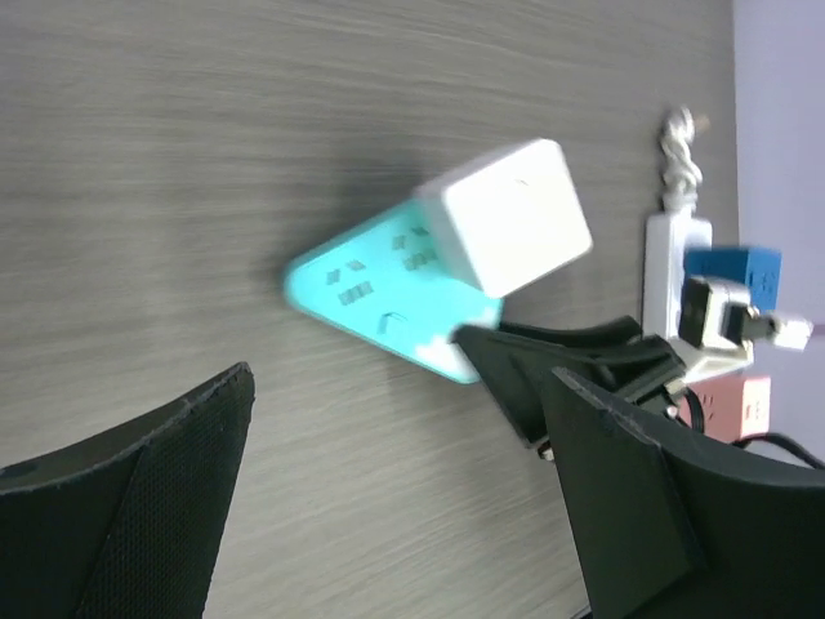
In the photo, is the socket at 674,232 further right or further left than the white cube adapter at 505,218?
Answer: Right
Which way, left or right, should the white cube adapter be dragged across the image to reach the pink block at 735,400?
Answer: Right
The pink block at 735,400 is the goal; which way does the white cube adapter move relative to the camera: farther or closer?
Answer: Farther
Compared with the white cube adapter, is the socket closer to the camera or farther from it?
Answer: Farther
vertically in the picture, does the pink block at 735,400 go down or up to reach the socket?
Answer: Up
